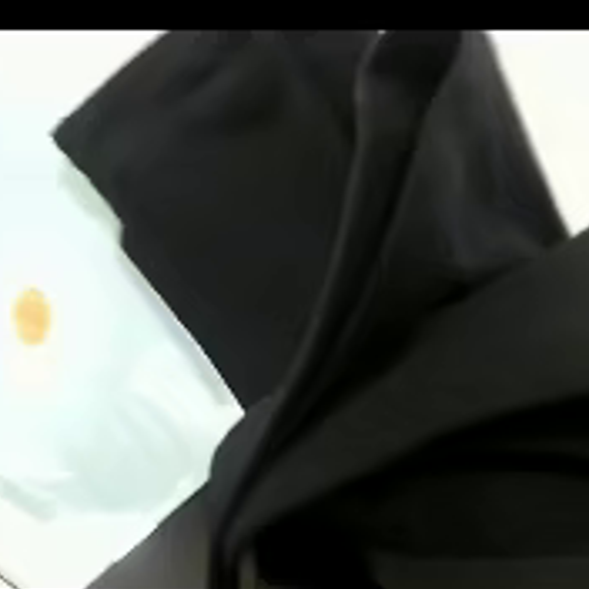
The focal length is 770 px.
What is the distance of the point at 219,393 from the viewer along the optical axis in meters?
0.435

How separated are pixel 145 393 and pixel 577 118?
0.274m

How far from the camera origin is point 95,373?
47.4 cm

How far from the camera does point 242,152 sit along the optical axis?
41.2 centimetres

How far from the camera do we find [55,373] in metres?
0.486

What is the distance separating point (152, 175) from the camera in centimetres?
43.6

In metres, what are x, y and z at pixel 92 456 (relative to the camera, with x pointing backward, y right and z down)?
(-0.486, -0.132, 0.106)

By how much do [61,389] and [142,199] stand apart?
0.465 feet

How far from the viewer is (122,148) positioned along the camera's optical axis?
17.44 inches

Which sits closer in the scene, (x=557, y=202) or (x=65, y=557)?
(x=557, y=202)

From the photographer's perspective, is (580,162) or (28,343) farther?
(28,343)

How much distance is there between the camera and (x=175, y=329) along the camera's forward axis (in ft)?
1.456

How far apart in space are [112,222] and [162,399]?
11.1 centimetres

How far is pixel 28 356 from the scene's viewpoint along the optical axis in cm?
49.2

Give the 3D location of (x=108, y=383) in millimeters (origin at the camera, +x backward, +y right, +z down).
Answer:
(-472, -116, 55)

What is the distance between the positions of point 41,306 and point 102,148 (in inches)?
4.32

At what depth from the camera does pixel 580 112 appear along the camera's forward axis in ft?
1.164

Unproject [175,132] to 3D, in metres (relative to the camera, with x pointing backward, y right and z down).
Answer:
(-0.428, -0.066, -0.090)

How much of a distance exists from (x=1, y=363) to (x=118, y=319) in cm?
10.3

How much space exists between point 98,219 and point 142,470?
0.158 metres
